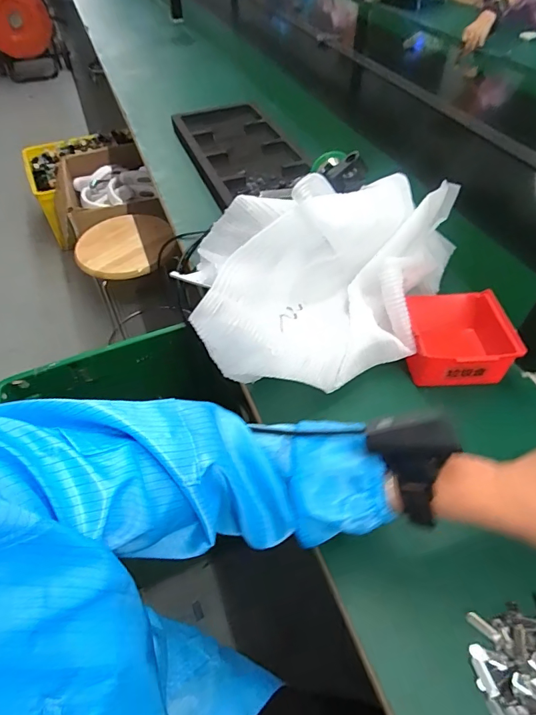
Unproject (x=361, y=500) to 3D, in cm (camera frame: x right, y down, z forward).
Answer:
(7.3, 11.2, 33.8)

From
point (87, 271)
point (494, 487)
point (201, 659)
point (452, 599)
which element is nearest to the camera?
point (494, 487)

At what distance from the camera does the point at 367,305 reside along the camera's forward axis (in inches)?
22.61

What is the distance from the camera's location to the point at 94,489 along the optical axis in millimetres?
254

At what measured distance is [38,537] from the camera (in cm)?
20.8

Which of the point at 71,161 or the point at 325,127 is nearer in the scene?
the point at 325,127

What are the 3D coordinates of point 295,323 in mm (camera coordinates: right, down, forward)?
(33, -42, 532)

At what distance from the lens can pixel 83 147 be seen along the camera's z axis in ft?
6.032

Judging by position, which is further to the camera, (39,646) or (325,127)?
(325,127)

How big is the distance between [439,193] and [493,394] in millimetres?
269

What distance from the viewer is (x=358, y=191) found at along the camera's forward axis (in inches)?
22.17

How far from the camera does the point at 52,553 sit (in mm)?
220

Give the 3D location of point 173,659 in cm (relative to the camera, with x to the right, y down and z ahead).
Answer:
(-11.1, 35.1, 50.1)

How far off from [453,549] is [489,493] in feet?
0.484

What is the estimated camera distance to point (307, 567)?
1.098 meters

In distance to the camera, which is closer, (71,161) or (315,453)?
(315,453)

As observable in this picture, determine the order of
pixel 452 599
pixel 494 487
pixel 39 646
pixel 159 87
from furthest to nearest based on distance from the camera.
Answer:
pixel 159 87
pixel 452 599
pixel 494 487
pixel 39 646

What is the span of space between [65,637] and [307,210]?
1.548 ft

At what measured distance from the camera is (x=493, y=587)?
40.9 cm

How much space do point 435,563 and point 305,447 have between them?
20.0cm

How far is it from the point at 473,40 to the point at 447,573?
1840 mm

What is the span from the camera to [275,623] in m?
1.086

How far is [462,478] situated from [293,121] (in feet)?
3.345
